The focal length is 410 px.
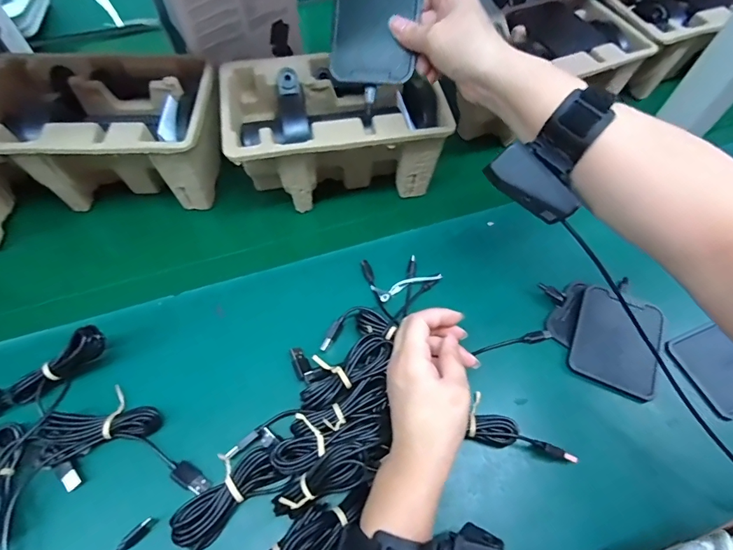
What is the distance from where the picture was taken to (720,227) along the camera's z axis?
25.3 centimetres

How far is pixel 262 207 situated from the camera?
51.4 centimetres

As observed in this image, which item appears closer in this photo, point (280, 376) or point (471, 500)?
point (471, 500)

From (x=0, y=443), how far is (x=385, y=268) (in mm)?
377

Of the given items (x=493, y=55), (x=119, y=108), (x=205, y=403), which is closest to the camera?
(x=493, y=55)

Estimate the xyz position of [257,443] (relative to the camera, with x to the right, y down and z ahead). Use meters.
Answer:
(-0.091, 0.141, 0.345)

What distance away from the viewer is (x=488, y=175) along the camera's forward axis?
0.318m

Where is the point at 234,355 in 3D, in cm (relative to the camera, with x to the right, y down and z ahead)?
(-13.5, 8.2, 42.0)

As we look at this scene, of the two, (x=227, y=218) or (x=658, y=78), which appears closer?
(x=227, y=218)

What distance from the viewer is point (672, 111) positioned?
1.498 feet

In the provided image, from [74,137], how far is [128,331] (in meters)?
0.190

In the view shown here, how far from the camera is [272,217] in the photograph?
1.710 feet

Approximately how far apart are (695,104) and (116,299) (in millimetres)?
684

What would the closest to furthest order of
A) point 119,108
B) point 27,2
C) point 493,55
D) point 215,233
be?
point 493,55, point 119,108, point 215,233, point 27,2

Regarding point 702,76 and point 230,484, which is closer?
point 230,484

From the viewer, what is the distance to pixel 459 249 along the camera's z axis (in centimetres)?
48.0

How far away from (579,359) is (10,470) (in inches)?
19.18

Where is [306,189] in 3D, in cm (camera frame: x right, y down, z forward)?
(-6.5, -9.3, 44.8)

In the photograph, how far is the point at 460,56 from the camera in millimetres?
317

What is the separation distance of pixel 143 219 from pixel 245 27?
0.863 feet

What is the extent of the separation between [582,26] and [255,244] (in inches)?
19.34

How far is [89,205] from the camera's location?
0.477 meters

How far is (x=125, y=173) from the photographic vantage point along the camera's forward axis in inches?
18.34
